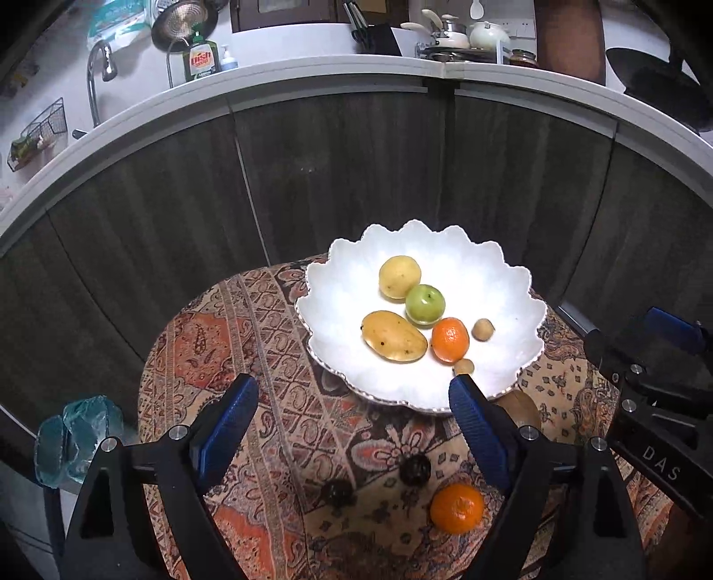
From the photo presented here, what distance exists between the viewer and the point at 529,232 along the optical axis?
0.429m

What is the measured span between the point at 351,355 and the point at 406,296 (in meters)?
0.106

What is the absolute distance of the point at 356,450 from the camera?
23.3 cm

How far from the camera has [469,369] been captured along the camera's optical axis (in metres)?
0.262

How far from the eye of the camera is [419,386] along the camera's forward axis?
0.271m

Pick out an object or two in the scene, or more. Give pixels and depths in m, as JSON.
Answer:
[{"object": "yellow mango", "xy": [393, 336], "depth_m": 0.282}, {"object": "paisley cloth", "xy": [276, 339], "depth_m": 0.336}, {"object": "orange tangerine", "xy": [450, 339], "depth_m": 0.269}, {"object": "white scalloped bowl", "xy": [513, 285], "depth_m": 0.311}, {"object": "green apple", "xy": [424, 303], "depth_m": 0.305}]

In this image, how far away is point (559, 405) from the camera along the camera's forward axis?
230mm

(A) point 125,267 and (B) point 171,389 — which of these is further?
(A) point 125,267

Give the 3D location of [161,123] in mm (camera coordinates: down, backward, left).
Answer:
(-282, -281, 303)

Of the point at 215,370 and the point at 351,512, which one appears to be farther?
the point at 215,370

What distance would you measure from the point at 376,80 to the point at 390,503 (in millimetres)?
626

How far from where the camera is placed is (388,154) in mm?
510

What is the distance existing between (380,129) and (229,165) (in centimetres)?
29.8

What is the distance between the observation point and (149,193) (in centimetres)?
34.3

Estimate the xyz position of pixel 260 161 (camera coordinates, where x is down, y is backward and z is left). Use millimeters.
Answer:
(-246, -412, 162)

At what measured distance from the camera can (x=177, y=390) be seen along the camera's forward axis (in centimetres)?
27.9

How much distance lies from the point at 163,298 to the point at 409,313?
487 millimetres

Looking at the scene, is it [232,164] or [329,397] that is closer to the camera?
[329,397]
